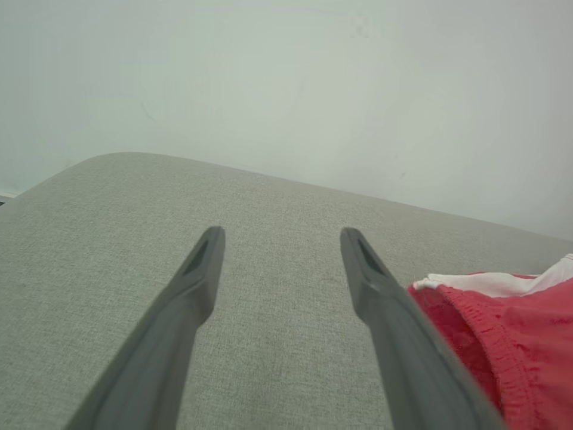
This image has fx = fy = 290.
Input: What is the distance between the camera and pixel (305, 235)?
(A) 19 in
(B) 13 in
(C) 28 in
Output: (B)
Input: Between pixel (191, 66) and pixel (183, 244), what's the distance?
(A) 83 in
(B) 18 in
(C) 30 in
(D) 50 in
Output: (B)
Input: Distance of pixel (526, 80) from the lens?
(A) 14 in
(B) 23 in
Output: (B)
